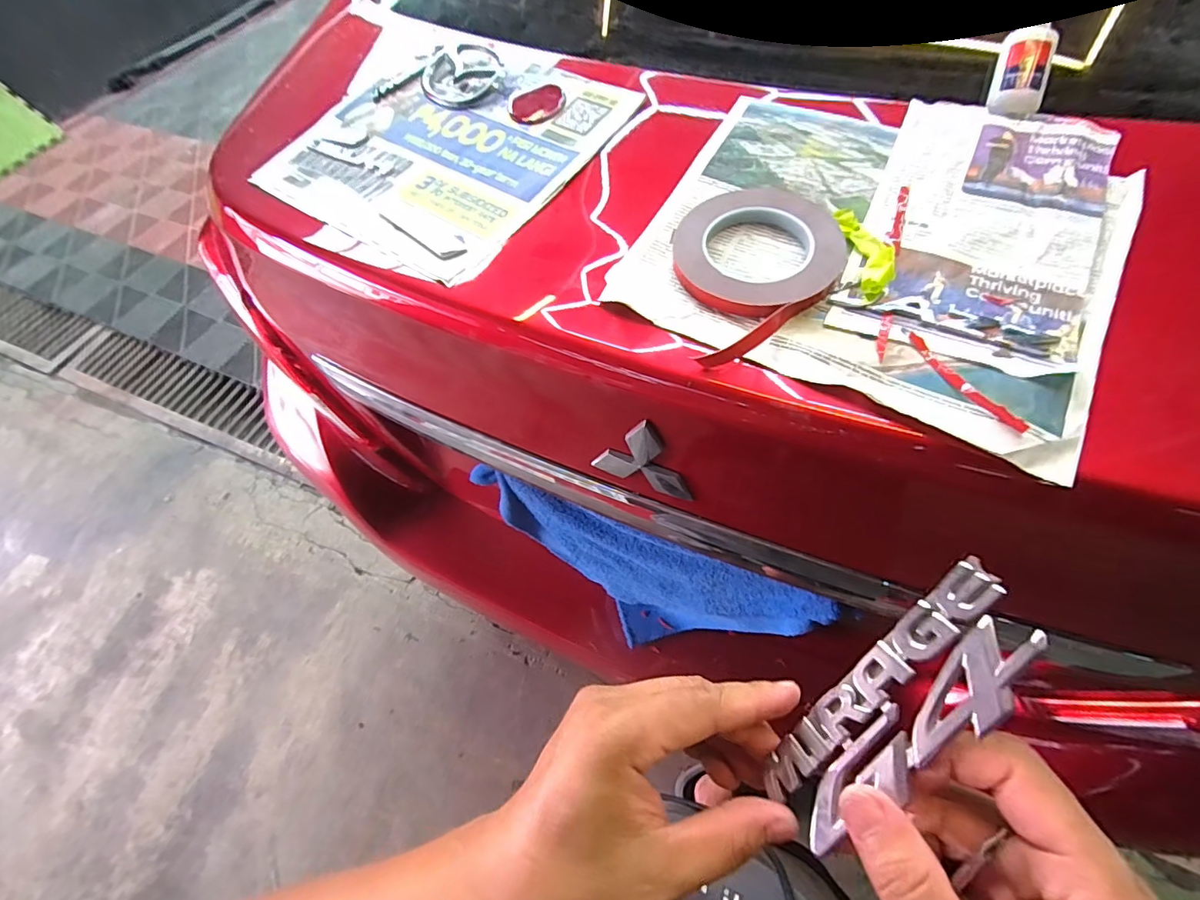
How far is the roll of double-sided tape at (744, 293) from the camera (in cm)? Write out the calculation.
Edges: (680, 285), (845, 239)
True size ≈ 12.7 cm
Apparent size = √((845 − 680)² + (285 − 239)²) = 171 px
Focal length ≈ 510 px
Depth = focal length × true size ÷ apparent size = 510 × 12.7 ÷ 171 = 37.9 cm
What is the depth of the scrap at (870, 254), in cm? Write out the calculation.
Edges: (846, 208), (875, 302)
True size ≈ 7.3 cm
Apparent size = √((875 − 846)² + (302 − 208)²) = 98 px
Depth = focal length × true size ÷ apparent size = 510 × 7.3 ÷ 98 = 38.0 cm
